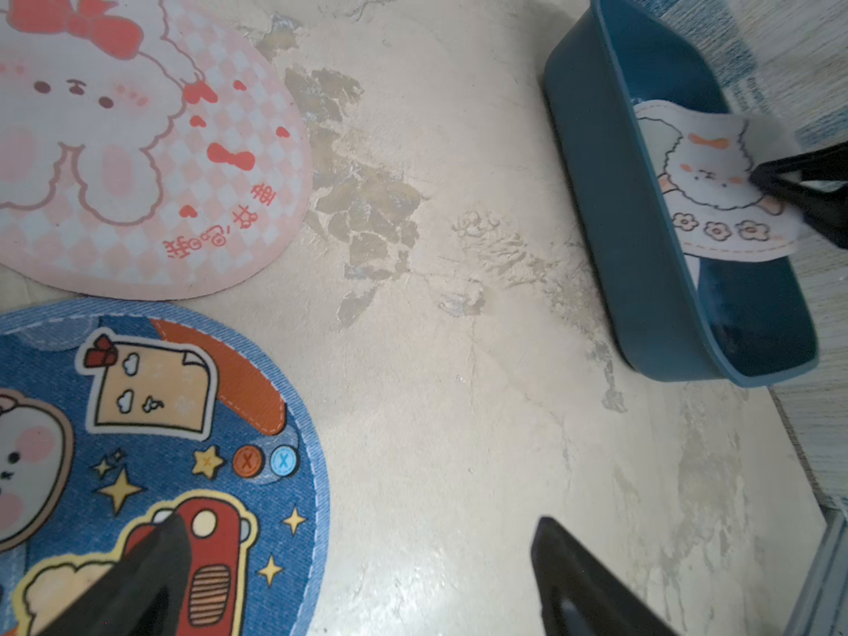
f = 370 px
> How far should the hand move laterally to line up with the blue cartoon coaster at 84,419?
(A) right by 11.2 cm
(B) left by 11.2 cm
B
> Compute the distance along the gripper's forward axis from the finger tips to the pink bunny coaster at 705,149.
(A) 47.9 cm
(B) 31.2 cm
B
> Tell me whether the pink bunny coaster at 705,149 is left or right of the end effector.
(A) right
(B) left
A
> Camera-to-blue cartoon coaster at 84,419 range?
(A) 30.7 cm
(B) 14.7 cm
B
> In this wrist-cam shot, should you move up or down to point straight at the pink bunny coaster at 705,149?
(A) up
(B) down
A
